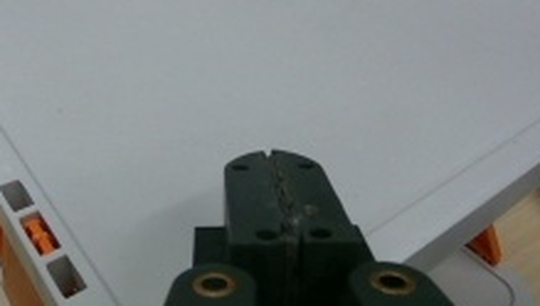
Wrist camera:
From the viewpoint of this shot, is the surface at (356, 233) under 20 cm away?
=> Yes.
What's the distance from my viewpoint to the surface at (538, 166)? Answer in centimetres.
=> Looks like 11.6 cm.
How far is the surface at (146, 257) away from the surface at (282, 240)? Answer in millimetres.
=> Around 26 mm, point to point.
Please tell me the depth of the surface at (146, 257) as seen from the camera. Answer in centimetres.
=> Somewhere near 8.9 cm.
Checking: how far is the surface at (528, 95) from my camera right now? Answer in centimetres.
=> Approximately 15.7 cm.
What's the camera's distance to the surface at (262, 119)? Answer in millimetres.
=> Looks like 137 mm.
